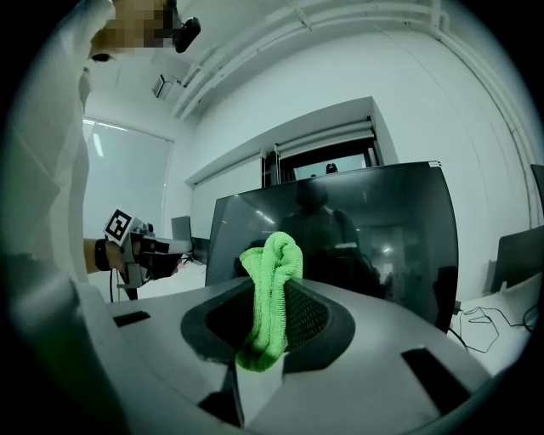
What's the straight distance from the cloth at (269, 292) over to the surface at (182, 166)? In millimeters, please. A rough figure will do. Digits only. 2142
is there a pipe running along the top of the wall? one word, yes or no Yes
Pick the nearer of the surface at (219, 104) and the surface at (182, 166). surface at (219, 104)
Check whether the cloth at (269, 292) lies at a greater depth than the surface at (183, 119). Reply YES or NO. NO
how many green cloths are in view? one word One
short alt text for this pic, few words Gripper holding a green cloth near a monitor
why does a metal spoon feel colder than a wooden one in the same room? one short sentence Metal conducts heat away from your hand faster than wood does.
